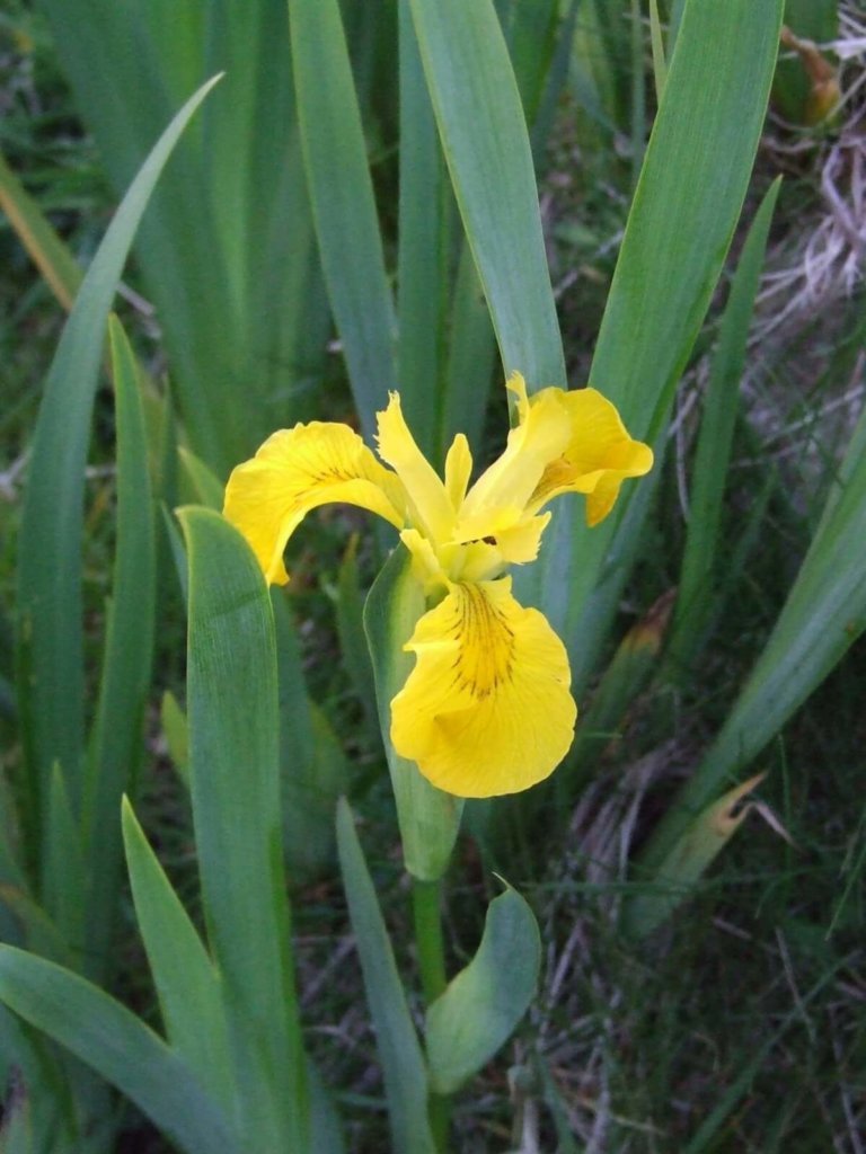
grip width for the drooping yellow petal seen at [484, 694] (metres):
0.038
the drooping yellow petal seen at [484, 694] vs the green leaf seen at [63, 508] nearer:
drooping yellow petal
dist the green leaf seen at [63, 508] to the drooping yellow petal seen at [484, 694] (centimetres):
15.0
